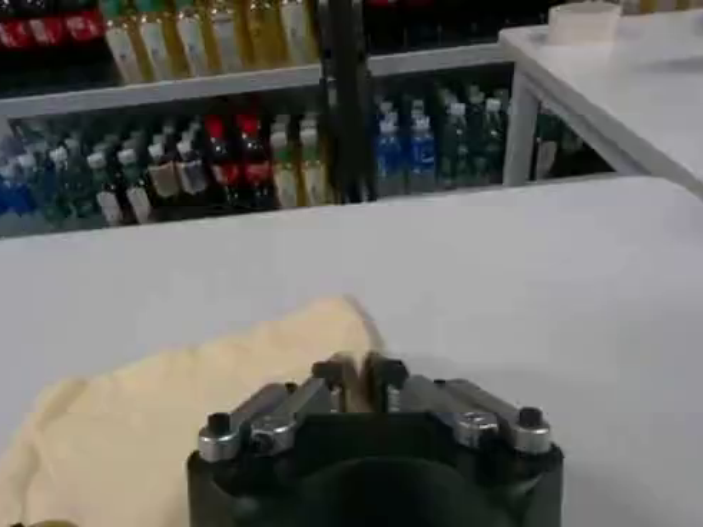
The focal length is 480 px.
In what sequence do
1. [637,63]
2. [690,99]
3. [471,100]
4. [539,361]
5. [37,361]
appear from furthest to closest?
[471,100] > [637,63] > [690,99] > [37,361] > [539,361]

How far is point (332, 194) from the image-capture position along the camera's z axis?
1.166 metres

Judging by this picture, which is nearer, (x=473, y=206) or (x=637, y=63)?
(x=473, y=206)

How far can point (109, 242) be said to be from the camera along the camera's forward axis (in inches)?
13.36

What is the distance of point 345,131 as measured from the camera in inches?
39.81

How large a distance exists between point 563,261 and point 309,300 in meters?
0.151

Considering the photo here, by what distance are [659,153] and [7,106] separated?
117.0cm

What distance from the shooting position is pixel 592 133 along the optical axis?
0.567m

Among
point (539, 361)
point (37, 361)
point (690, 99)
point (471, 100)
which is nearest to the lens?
point (539, 361)

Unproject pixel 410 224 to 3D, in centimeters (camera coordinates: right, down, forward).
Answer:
(4.0, -2.7, 32.7)

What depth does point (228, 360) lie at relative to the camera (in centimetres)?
23.1

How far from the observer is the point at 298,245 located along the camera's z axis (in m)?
0.318

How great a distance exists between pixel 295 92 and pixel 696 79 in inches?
35.66

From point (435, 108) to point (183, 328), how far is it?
1.034 metres

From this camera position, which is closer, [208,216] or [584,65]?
[584,65]

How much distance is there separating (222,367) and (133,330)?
0.069 meters

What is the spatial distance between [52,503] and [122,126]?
125.6 centimetres

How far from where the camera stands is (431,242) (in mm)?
307

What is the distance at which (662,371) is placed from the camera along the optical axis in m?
0.210

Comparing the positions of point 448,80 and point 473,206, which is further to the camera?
point 448,80

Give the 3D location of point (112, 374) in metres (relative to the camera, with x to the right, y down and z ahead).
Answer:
(-0.117, 0.054, 0.229)

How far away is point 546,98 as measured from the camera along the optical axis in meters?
0.709

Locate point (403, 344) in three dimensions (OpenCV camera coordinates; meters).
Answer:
(0.026, 0.040, 0.237)
